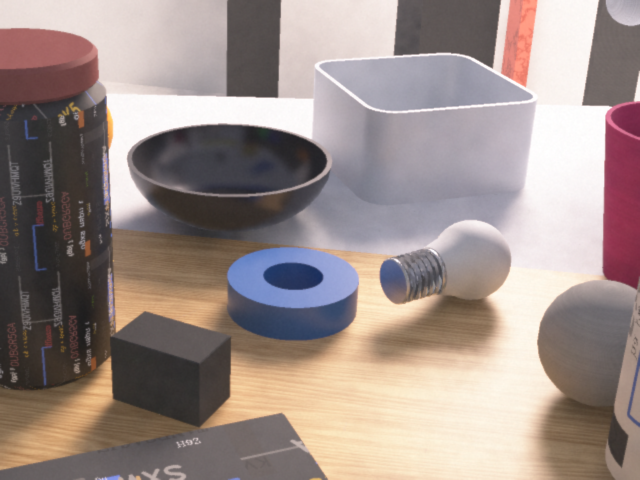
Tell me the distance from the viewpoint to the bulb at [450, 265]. 557 mm
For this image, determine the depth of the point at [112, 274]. 497 mm
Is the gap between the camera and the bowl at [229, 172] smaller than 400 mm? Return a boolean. false
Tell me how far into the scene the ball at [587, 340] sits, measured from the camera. 466 mm
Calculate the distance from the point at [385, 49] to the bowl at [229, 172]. 3006 mm
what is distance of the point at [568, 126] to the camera 871 mm
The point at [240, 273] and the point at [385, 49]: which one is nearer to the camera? the point at [240, 273]
